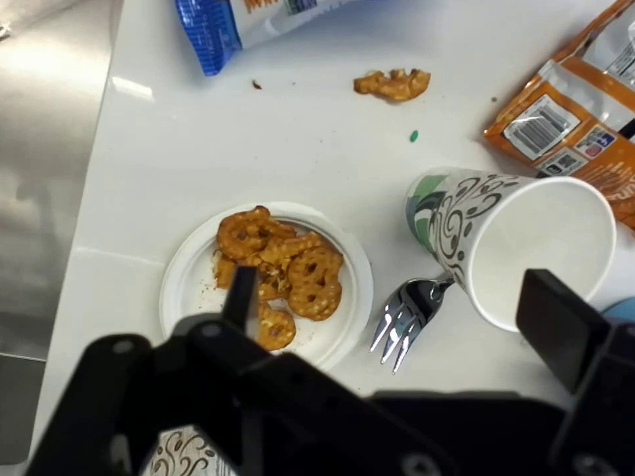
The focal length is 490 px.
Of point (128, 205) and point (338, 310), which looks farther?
point (338, 310)

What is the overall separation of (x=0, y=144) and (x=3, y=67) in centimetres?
6.7

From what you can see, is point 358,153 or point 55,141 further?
point 55,141

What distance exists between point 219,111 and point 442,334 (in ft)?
0.839

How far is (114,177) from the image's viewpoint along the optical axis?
30.9 cm

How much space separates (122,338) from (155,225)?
226 mm

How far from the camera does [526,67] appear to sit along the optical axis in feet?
1.184

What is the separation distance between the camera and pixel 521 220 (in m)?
0.300

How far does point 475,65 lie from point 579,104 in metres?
0.078

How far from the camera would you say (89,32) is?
16.54 inches

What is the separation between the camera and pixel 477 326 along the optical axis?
0.421 meters

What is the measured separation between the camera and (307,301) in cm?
35.2

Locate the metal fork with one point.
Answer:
(413, 311)

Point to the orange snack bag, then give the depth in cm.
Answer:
[624, 125], 35.2 cm

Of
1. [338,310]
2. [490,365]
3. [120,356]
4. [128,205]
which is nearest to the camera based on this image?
[120,356]

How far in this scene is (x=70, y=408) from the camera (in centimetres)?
8.8

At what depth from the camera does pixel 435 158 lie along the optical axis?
0.366m

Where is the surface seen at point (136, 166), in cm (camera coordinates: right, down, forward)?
(-11.8, -4.6, 31.1)

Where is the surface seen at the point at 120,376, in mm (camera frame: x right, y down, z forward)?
(-40, 28, 97)
